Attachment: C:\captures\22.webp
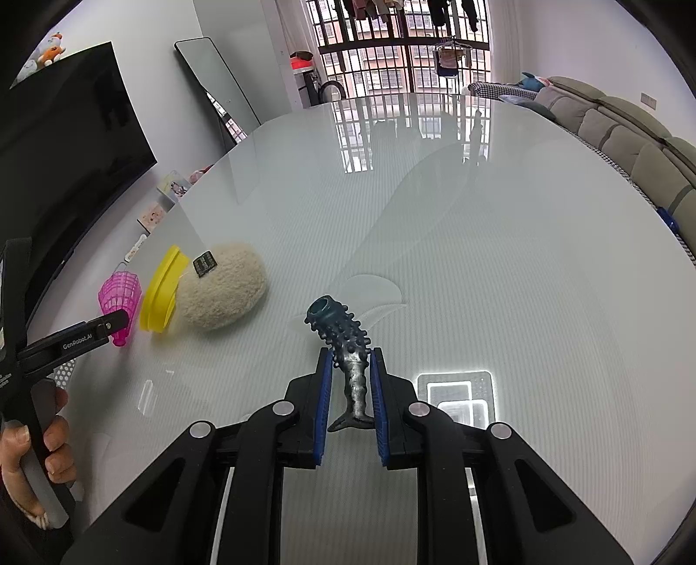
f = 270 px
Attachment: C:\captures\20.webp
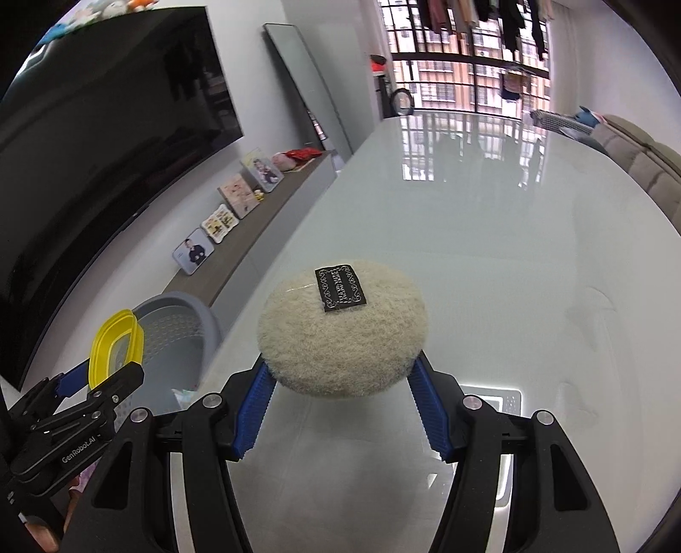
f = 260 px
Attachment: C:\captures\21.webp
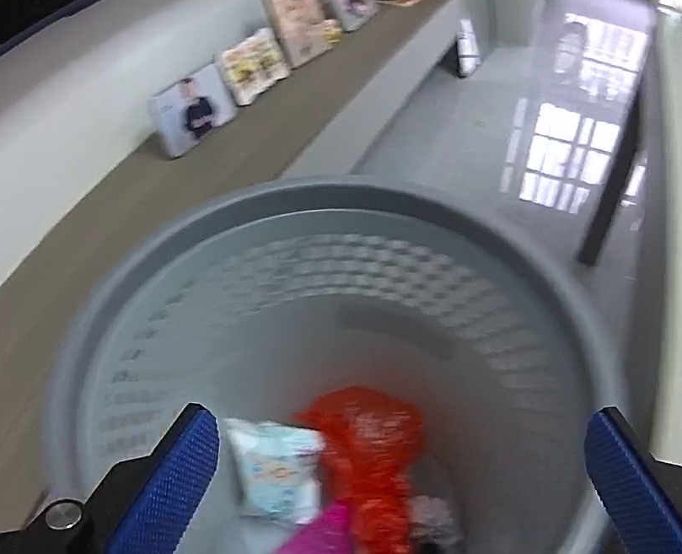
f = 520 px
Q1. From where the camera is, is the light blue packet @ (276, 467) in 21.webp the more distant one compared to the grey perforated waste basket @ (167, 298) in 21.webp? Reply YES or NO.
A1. YES

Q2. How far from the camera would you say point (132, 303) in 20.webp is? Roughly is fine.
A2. Depth: 742 mm.

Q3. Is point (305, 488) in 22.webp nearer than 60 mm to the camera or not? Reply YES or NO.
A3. NO

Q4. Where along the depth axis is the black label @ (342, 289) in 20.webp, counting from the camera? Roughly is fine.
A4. It's 102 mm away.

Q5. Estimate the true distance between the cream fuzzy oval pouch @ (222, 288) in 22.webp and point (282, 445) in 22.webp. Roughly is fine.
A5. 122 mm or so.

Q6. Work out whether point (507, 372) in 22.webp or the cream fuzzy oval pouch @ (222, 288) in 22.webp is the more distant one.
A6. The cream fuzzy oval pouch @ (222, 288) in 22.webp, by depth.

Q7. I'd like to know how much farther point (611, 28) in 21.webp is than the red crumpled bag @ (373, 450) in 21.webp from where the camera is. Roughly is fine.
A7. 1904 mm.

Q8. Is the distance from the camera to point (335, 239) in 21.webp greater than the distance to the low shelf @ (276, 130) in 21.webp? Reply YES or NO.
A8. NO

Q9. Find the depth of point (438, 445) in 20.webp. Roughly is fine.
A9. About 67 mm.

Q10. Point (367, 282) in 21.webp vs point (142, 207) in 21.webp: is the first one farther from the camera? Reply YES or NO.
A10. NO

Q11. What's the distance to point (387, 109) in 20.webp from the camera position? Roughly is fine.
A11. The camera is 2370 mm from point (387, 109) in 20.webp.

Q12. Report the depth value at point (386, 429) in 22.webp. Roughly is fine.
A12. Looks like 71 mm.

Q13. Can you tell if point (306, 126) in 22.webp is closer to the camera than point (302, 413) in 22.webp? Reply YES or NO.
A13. NO

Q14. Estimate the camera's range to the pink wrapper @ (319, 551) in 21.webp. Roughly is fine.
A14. The pink wrapper @ (319, 551) in 21.webp sits about 358 mm away.

